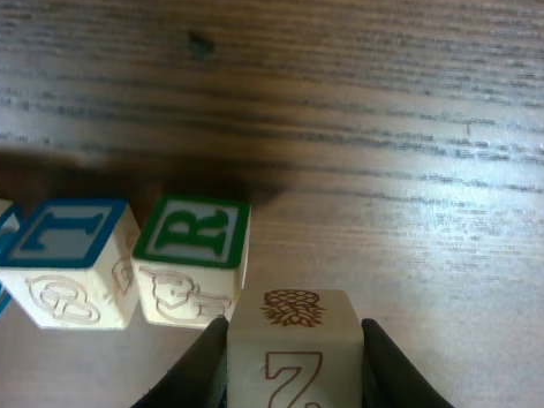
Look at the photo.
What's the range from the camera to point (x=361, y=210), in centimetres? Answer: Roughly 12.4 cm from the viewpoint.
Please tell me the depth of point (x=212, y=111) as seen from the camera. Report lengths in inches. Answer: 4.1 in.
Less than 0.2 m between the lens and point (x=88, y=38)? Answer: Yep
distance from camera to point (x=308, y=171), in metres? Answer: Its depth is about 0.116 m.
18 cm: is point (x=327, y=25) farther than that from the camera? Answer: Nope
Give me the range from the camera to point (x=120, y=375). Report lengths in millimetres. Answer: 213 mm from the camera.
